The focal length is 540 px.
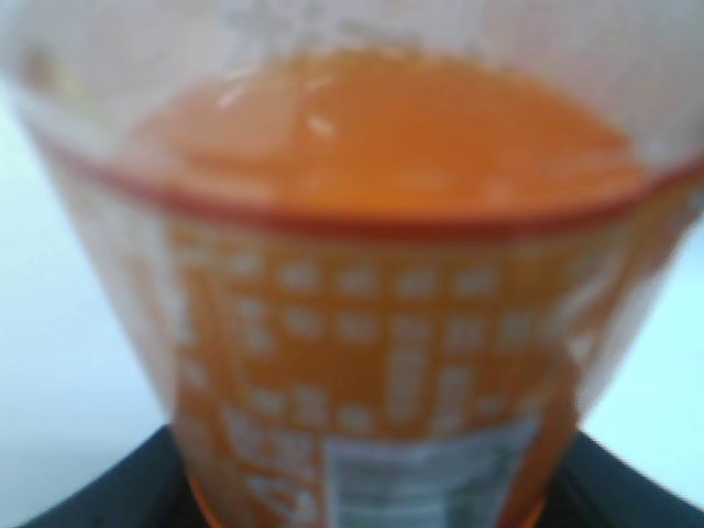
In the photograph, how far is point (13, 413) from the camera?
0.185 m

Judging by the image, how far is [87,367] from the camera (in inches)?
7.78

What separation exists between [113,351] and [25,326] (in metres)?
0.040

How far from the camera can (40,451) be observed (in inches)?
6.87

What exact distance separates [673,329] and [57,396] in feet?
0.729

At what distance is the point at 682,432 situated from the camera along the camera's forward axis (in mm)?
172

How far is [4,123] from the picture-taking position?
27.0cm

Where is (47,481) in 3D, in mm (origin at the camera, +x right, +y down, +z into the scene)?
(-93, 72, 167)

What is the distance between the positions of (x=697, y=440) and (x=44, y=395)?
21.6 centimetres

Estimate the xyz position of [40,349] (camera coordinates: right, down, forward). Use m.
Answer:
(-0.117, 0.039, 0.204)

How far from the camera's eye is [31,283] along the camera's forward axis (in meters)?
0.230

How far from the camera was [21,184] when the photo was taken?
27.2 centimetres

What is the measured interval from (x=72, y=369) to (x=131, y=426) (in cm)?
3.6

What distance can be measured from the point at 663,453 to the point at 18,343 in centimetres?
22.7

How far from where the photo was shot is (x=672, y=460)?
166 mm

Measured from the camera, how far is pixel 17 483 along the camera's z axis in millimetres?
167

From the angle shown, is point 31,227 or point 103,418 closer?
point 103,418

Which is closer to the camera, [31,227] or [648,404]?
[648,404]

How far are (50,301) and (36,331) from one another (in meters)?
0.016

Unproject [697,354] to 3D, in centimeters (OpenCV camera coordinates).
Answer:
(12.3, 3.9, 19.4)
